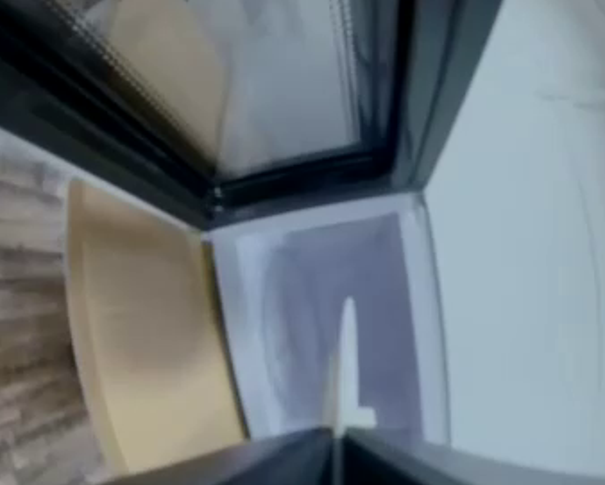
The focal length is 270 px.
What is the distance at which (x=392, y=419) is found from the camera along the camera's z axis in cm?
25.9

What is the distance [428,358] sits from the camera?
23.6 centimetres

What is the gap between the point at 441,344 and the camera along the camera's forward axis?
23.5 cm

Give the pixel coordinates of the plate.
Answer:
(340, 374)

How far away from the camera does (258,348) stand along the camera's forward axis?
273 millimetres

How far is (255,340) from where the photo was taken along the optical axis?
274 millimetres

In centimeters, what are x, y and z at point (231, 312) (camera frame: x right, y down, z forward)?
(-7.7, 7.3, 28.2)

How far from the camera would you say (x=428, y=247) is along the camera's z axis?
0.25 metres

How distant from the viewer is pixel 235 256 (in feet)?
0.96

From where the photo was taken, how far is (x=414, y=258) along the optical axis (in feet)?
0.83

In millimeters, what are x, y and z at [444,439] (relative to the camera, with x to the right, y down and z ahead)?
(154, 212, 220)
